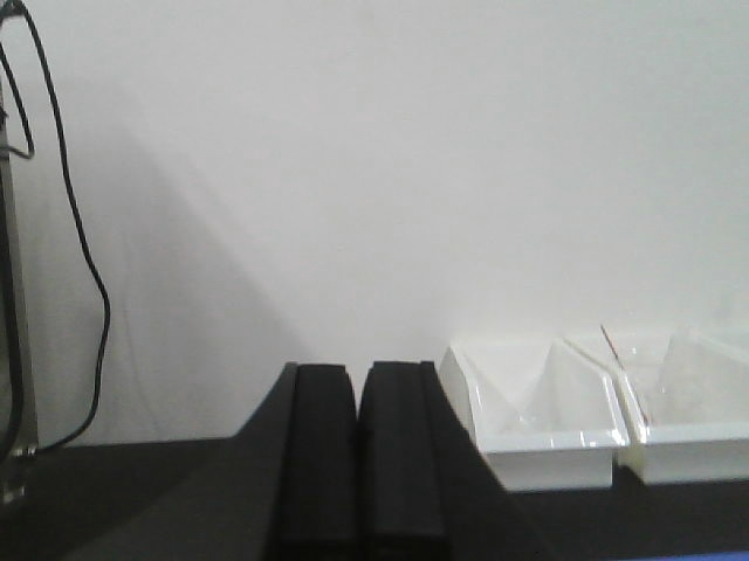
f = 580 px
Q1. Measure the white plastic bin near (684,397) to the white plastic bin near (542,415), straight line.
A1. 18.0 cm

